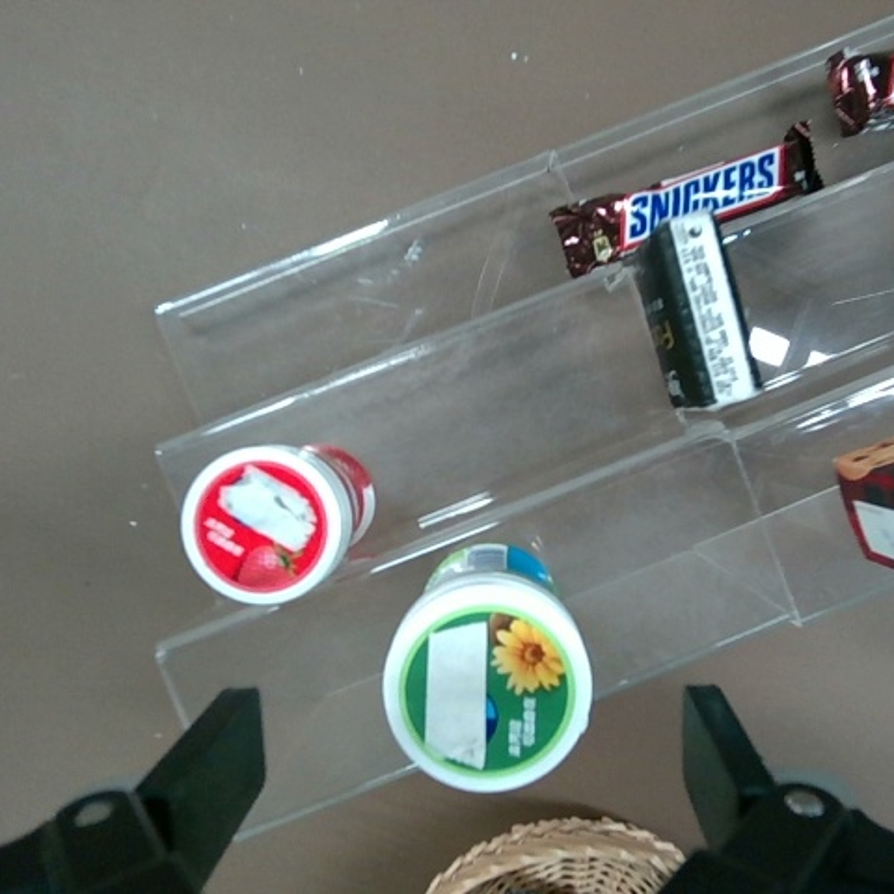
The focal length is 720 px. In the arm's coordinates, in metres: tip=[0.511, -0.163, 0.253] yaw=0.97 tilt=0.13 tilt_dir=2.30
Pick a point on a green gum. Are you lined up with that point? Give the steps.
Green gum: pixel (485, 680)
Where the gripper would land: (480, 656)
Error right in the image: about 0.002 m
Error up in the image: about -0.006 m
Image right, in the arm's axes = (cos(yaw), sin(yaw)) = (cos(0.97), sin(0.97)) = (0.565, 0.825)
Image up, in the arm's axes = (-sin(yaw), cos(yaw)) = (-0.825, 0.565)
Move = error right * image right + error up * image up = 0.002 * (0.565, 0.825) + (-0.006) * (-0.825, 0.565) = (0.006, -0.002) m
Goal = tip + move = (0.511, -0.163) + (0.006, -0.002) = (0.517, -0.165) m
Distance to move = sqrt(0.006^2 + (-0.002)^2) = 0.006 m
Lined up (within 0.02 m)? 0.006 < 0.02, so yes
